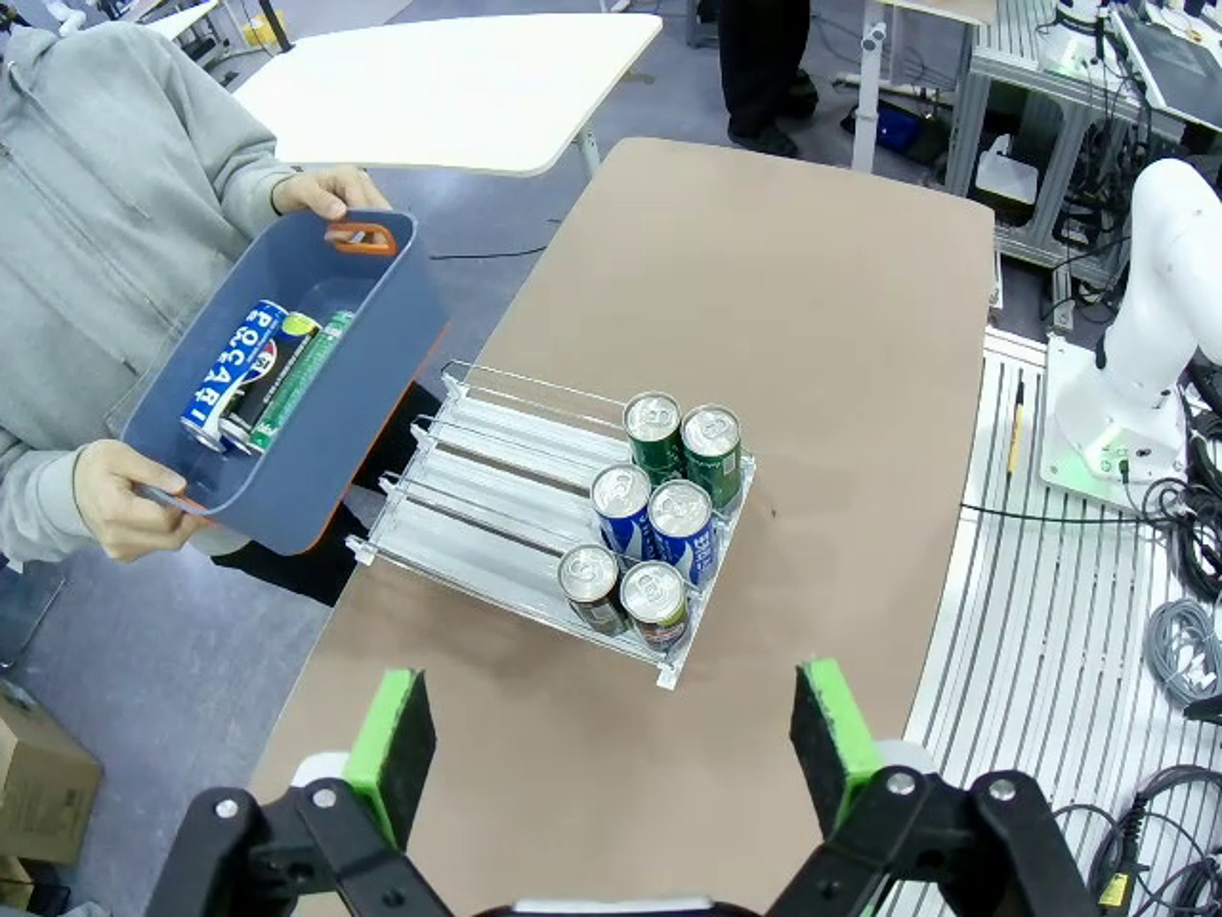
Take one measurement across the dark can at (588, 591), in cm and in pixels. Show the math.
True size ≈ 4.1 cm
Opposite edges: (566, 595), (615, 587)
Apparent size = √((615 - 566)² + (595 - 587)²) = 50 px
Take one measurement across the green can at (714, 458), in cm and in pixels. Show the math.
True size ≈ 4.6 cm
Opposite edges: (686, 458), (739, 458)
Apparent size = 739 - 686 = 53 px
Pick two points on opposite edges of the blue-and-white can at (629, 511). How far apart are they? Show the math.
True size ≈ 3.9 cm
Opposite edges: (599, 515), (646, 510)
Apparent size = √((646 - 599)² + (515 - 510)²) = 47 px
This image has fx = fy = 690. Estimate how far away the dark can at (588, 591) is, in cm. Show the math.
Depth = focal length · true size / apparent size = 690 · 4.1 / 50 = 56.6 cm
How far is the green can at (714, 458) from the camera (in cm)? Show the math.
Depth = focal length · true size / apparent size = 690 · 4.6 / 53 = 59.9 cm
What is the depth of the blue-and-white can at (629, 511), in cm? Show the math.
Depth = focal length · true size / apparent size = 690 · 3.9 / 47 = 57.3 cm
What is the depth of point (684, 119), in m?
2.449
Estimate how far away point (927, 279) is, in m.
0.805
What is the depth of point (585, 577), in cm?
55.5
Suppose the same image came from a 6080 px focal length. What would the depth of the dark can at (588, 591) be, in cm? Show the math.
Depth = focal length · true size / apparent size = 6080 · 4.1 / 50 = 498.6 cm
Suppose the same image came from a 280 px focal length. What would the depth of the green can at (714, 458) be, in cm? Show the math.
Depth = focal length · true size / apparent size = 280 · 4.6 / 53 = 24.3 cm
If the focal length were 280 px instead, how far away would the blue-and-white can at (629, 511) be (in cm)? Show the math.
Depth = focal length · true size / apparent size = 280 · 3.9 / 47 = 23.2 cm
